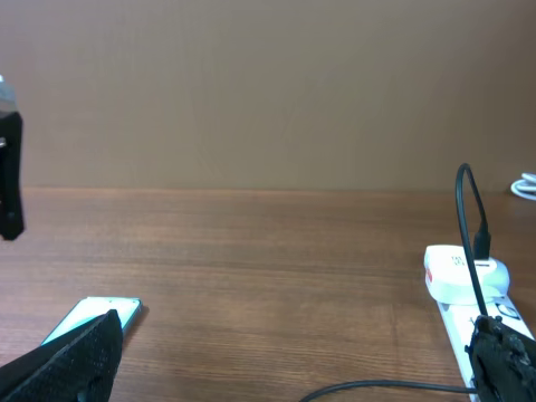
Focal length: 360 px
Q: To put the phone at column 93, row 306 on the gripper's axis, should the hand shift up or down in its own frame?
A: Down
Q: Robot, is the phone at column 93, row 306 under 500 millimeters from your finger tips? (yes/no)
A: Yes
